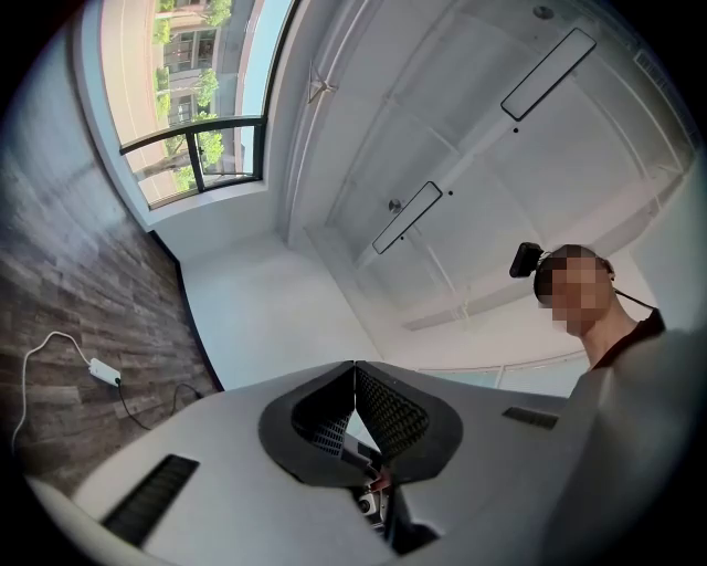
Distance from camera: which is greater, pixel (246, 354) or the ceiling near (441, 145)?
Answer: I think pixel (246, 354).
Distance from camera: which is greater, pixel (356, 249) or pixel (339, 335)?
Answer: I think pixel (356, 249).
Distance from camera: which is greater, pixel (242, 202) or pixel (268, 263)?
Answer: I think pixel (268, 263).
